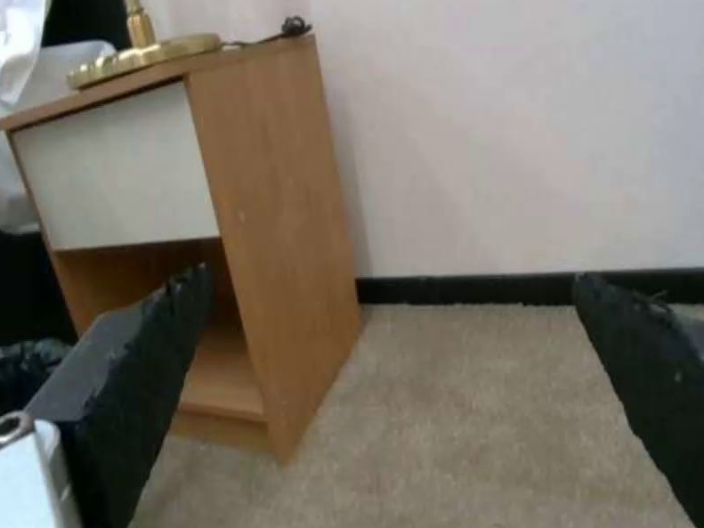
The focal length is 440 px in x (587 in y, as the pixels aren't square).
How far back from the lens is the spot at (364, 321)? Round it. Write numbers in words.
ninety-three centimetres

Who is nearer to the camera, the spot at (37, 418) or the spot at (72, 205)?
the spot at (37, 418)

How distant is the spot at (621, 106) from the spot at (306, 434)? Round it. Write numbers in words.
sixty-two centimetres

